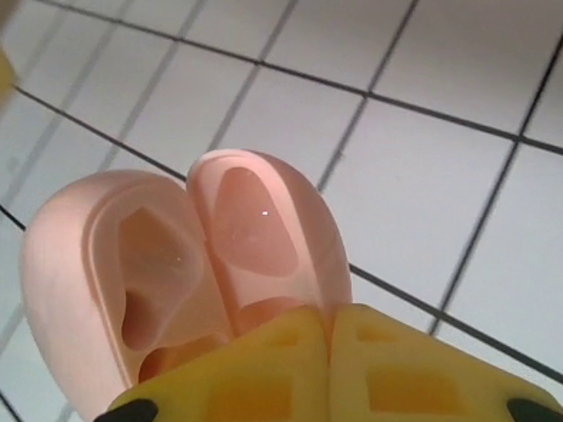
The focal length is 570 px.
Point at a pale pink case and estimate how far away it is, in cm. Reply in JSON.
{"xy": [147, 272], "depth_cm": 8.6}
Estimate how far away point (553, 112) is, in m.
0.295
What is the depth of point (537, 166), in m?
0.287
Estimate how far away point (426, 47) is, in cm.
35.1
